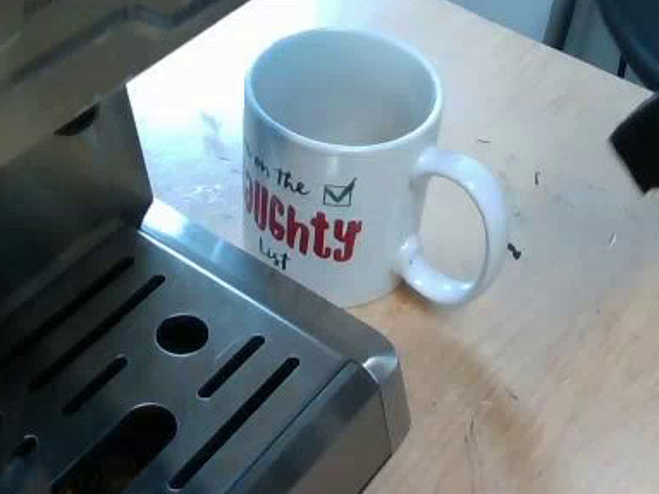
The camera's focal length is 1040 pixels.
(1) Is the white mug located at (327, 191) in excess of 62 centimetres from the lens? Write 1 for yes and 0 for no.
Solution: 0
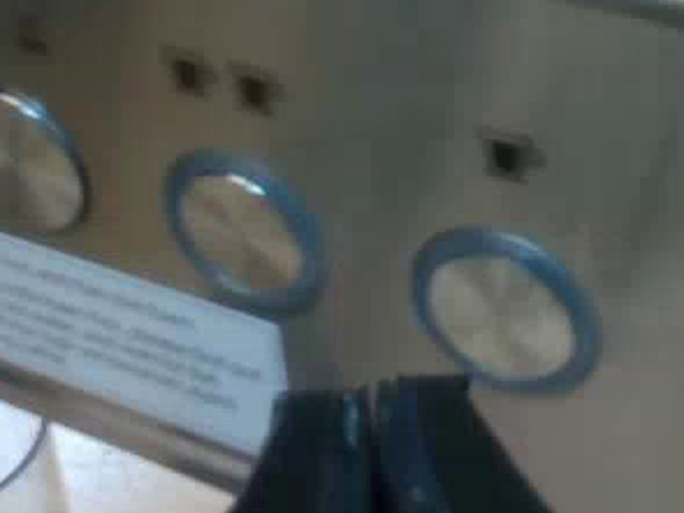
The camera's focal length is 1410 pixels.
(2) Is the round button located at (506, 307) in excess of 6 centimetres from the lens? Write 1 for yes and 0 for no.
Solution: 1
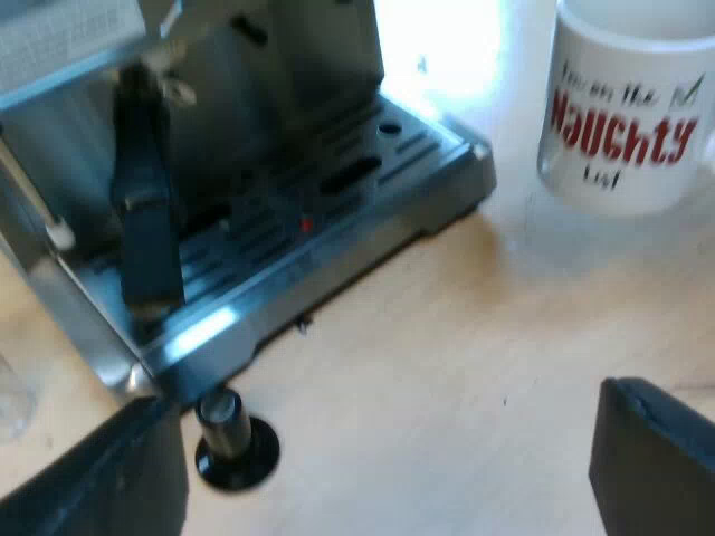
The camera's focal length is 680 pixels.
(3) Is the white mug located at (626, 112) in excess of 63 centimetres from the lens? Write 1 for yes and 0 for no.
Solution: 0
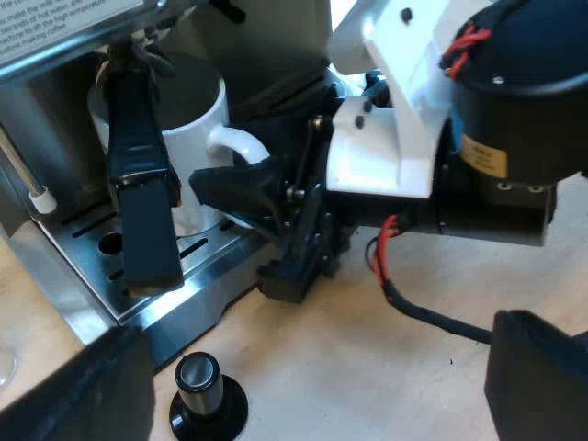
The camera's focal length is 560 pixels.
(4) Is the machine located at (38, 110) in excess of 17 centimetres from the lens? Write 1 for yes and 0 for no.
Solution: 1
